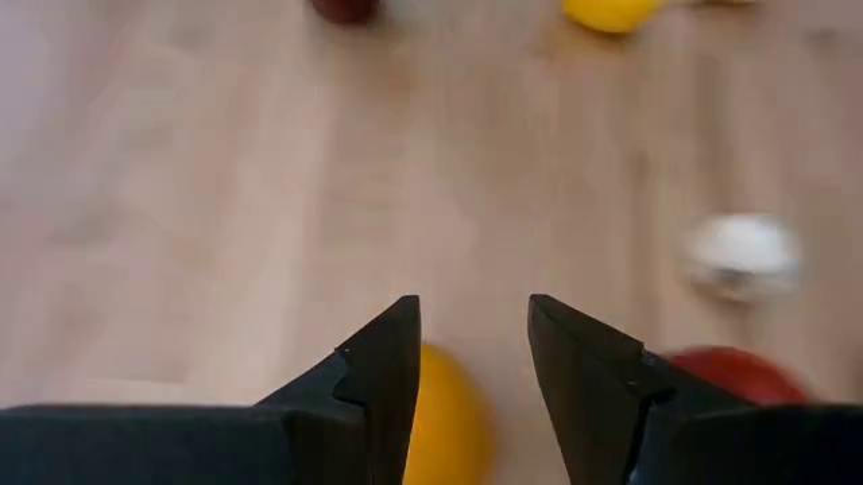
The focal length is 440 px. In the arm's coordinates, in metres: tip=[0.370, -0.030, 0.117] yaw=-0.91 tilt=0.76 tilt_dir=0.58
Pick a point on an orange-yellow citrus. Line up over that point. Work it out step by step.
Orange-yellow citrus: pixel (445, 421)
Where the gripper would land: (445, 368)
Offset right in the picture: about 0.000 m
Offset up in the picture: about -0.020 m
Picture right, in the arm's axes = (cos(yaw), sin(yaw)) = (cos(-0.91), sin(-0.91)) = (0.614, -0.790)
Picture up, in the arm's axes = (-sin(yaw), cos(yaw)) = (0.790, 0.614)
Move = offset right * picture right + offset up * picture up = 0.000 * (0.614, -0.790) + (-0.020) * (0.790, 0.614) = (-0.016, -0.012) m
Goal = tip + move = (0.370, -0.030) + (-0.016, -0.012) = (0.354, -0.042) m
Distance to move = sqrt((-0.016)^2 + (-0.012)^2) = 0.02000 m
Already lined up (within 0.02 m)? 0.02000 >= 0.02, so no
